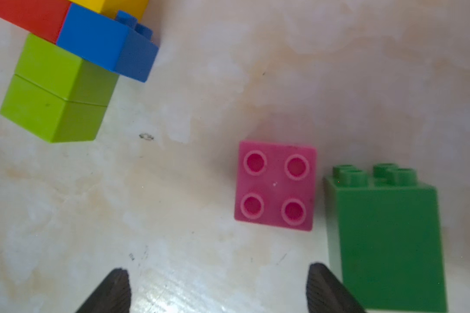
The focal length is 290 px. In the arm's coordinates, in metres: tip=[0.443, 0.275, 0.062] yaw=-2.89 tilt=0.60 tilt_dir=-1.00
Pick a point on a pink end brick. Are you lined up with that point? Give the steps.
Pink end brick: at (276, 168)
Going straight down, the gripper lands at: (240, 241)
Error right in the picture ~ 0.018 m
Error up in the picture ~ 0.034 m
Picture right, in the arm's axes = (cos(yaw), sin(yaw)) = (cos(-2.89), sin(-2.89)) = (-0.969, -0.249)
Picture up, in the arm's axes = (-sin(yaw), cos(yaw)) = (0.249, -0.969)
Move = error right * picture right + error up * picture up = 0.018 * (-0.969, -0.249) + 0.034 * (0.249, -0.969) = (-0.009, -0.037) m
Goal = tip + move = (0.443, 0.275) + (-0.009, -0.037) = (0.434, 0.238) m
Distance to move = sqrt((-0.009)**2 + (-0.037)**2) = 0.038 m
Lined up (within 0.02 m)? 0.038 >= 0.02, so no
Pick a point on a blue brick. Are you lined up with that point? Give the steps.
Blue brick: at (114, 44)
Going straight down, the gripper lands at: (240, 241)
Error right in the picture ~ -0.049 m
Error up in the picture ~ 0.083 m
Picture right, in the arm's axes = (cos(yaw), sin(yaw)) = (cos(-2.89), sin(-2.89)) = (-0.969, -0.249)
Picture up, in the arm's axes = (-sin(yaw), cos(yaw)) = (0.249, -0.969)
Move = error right * picture right + error up * picture up = -0.049 * (-0.969, -0.249) + 0.083 * (0.249, -0.969) = (0.068, -0.068) m
Goal = tip + move = (0.443, 0.275) + (0.068, -0.068) = (0.511, 0.207) m
Distance to move = sqrt(0.068**2 + (-0.068)**2) = 0.096 m
Lined up (within 0.02 m)? 0.096 >= 0.02, so no
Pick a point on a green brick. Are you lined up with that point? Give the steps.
Green brick: at (383, 211)
Going straight down, the gripper lands at: (240, 241)
Error right in the picture ~ 0.054 m
Error up in the picture ~ 0.021 m
Picture right, in the arm's axes = (cos(yaw), sin(yaw)) = (cos(-2.89), sin(-2.89)) = (-0.969, -0.249)
Picture up, in the arm's axes = (-sin(yaw), cos(yaw)) = (0.249, -0.969)
Move = error right * picture right + error up * picture up = 0.054 * (-0.969, -0.249) + 0.021 * (0.249, -0.969) = (-0.047, -0.034) m
Goal = tip + move = (0.443, 0.275) + (-0.047, -0.034) = (0.396, 0.241) m
Distance to move = sqrt((-0.047)**2 + (-0.034)**2) = 0.058 m
Lined up (within 0.02 m)? 0.058 >= 0.02, so no
